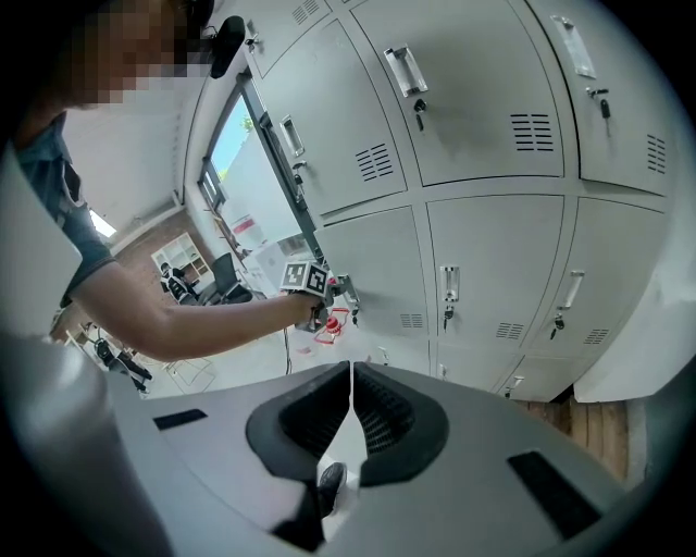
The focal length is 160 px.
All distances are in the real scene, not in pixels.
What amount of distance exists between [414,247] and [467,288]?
15.7 cm

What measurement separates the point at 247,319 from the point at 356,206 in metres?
0.333

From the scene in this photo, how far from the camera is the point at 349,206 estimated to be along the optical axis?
381mm

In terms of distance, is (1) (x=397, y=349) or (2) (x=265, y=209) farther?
(2) (x=265, y=209)

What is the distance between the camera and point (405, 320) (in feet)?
1.695

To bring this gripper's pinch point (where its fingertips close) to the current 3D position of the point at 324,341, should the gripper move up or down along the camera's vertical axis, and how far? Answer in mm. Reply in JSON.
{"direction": "down", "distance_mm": 242}

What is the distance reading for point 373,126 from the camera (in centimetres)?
24.4

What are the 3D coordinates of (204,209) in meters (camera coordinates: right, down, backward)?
(-3.208, -1.538, -2.757)

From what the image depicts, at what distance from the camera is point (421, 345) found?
54.8 centimetres

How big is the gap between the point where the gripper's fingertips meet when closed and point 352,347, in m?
0.843

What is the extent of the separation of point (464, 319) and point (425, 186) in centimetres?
34.3

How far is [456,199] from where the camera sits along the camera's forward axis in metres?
0.253

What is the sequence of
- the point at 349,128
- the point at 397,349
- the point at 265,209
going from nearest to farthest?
the point at 349,128 → the point at 397,349 → the point at 265,209

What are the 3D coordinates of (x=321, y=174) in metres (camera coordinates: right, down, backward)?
(-0.072, -0.257, -0.361)

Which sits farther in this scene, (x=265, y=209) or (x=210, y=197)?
(x=210, y=197)

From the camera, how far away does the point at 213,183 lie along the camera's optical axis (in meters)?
2.179

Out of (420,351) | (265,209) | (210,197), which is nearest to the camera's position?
(420,351)

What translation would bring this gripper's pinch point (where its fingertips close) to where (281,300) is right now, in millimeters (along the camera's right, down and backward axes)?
(-133, -9, -209)

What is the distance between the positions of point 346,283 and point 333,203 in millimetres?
244

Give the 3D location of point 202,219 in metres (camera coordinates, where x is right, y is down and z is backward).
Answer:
(-3.231, -1.312, -2.758)

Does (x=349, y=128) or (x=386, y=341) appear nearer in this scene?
(x=349, y=128)

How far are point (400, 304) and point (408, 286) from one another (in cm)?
7.5

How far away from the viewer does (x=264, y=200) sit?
1.801 meters

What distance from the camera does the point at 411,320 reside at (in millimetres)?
499

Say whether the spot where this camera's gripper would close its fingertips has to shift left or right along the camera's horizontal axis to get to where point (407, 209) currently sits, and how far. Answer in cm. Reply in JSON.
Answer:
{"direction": "right", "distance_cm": 12.4}

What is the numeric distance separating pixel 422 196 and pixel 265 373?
1.658 m

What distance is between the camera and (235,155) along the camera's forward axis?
63.21 inches
